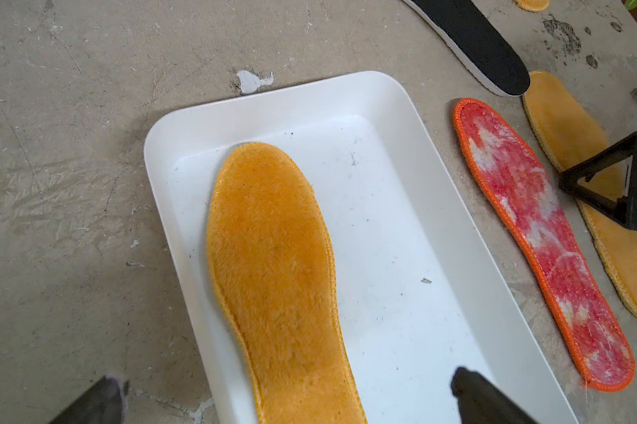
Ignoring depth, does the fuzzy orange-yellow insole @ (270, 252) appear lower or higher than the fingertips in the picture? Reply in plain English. In the picture, the fuzzy orange-yellow insole @ (270, 252) appears higher than the fingertips.
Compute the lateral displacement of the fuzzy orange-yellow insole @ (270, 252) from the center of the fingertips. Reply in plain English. The lateral move that lines the hand up with the fuzzy orange-yellow insole @ (270, 252) is 1.6 cm to the left.
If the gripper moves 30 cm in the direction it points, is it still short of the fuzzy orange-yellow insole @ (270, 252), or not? Nope.
